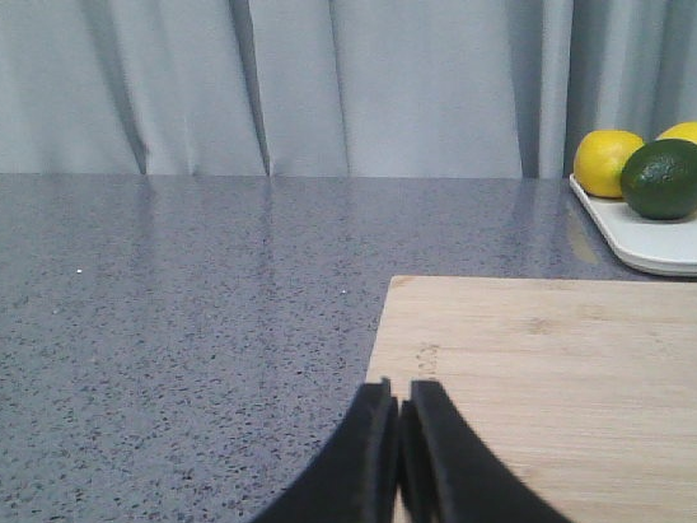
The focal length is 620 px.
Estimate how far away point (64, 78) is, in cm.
66.5
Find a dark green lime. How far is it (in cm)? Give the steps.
Pixel: (668, 177)
Endpoints: (668, 139), (668, 219)
Size in the image = 219 − 139 = 80 px
Actual size ≈ 6.5 cm
Distance from the camera = focal length × actual size ÷ size in the image = 620 × 6.5 ÷ 80 = 50.4 cm
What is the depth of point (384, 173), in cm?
69.7
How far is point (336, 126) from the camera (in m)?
0.674
